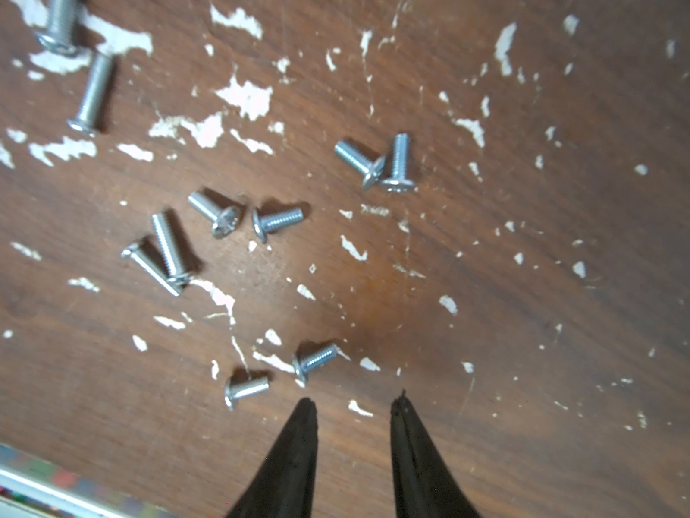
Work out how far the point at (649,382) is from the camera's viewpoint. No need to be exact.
Around 0.11 m.

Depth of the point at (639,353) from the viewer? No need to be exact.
Around 0.11 m.

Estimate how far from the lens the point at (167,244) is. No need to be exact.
Around 0.10 m.

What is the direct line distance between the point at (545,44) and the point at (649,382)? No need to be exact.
Around 0.13 m.

